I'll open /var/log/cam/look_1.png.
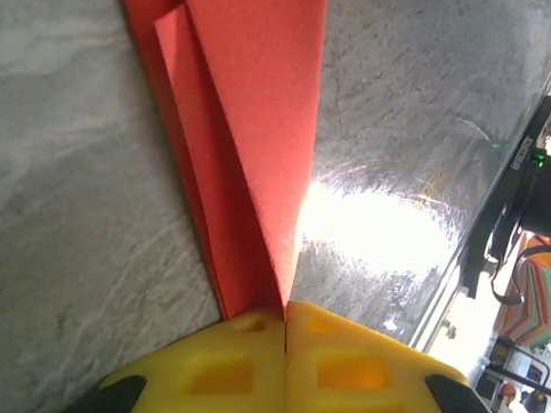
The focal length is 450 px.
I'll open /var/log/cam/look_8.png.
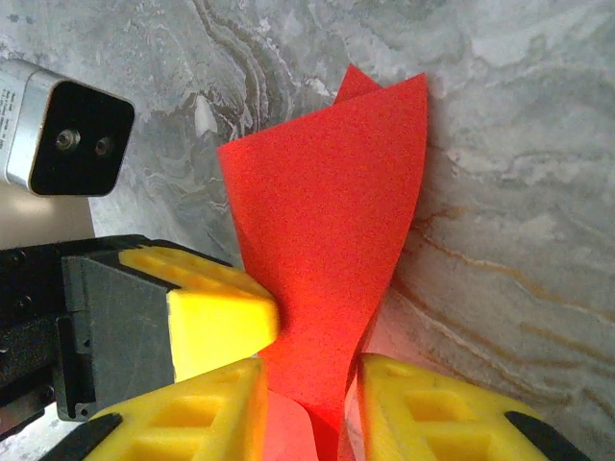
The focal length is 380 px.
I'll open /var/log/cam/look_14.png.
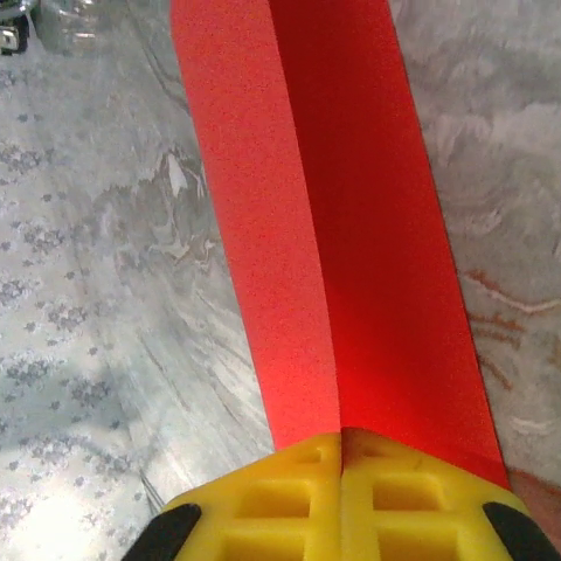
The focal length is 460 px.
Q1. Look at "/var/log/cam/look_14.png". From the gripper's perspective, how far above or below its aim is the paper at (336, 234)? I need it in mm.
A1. Up: 43 millimetres

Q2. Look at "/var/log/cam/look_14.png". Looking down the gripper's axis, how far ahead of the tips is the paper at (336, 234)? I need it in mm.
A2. 13 millimetres

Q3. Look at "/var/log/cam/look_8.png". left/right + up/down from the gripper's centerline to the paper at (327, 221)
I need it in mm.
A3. Right: 4 millimetres, up: 27 millimetres

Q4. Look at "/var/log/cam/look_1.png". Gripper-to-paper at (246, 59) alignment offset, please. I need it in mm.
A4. Left: 6 millimetres, up: 57 millimetres

